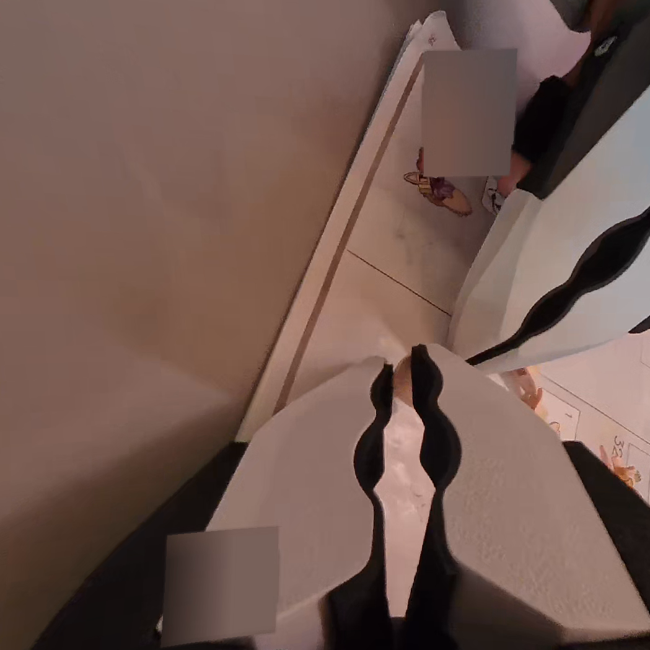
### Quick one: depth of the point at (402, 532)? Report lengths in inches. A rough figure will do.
5

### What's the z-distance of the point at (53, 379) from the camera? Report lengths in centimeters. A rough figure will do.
12

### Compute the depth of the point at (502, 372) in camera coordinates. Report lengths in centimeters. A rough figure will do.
17

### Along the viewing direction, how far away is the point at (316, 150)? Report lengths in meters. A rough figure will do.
0.17

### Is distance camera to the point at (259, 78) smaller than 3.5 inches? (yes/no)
no

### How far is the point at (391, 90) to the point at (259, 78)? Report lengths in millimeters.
46

